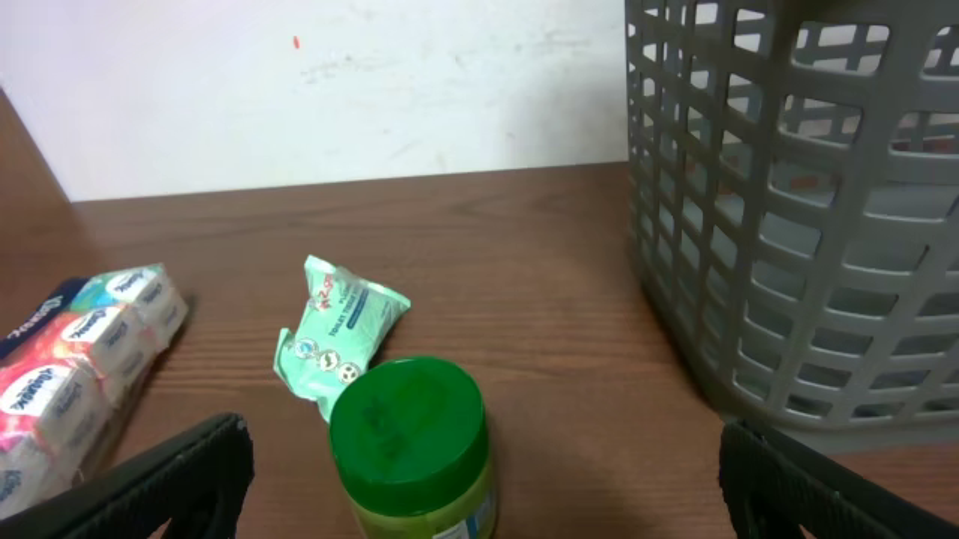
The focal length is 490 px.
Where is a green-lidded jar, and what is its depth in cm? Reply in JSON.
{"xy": [408, 421], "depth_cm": 20.3}
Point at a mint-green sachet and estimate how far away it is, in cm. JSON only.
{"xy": [354, 309], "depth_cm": 33.9}
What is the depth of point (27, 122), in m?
0.584
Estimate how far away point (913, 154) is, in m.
0.147
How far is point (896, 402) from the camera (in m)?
0.223
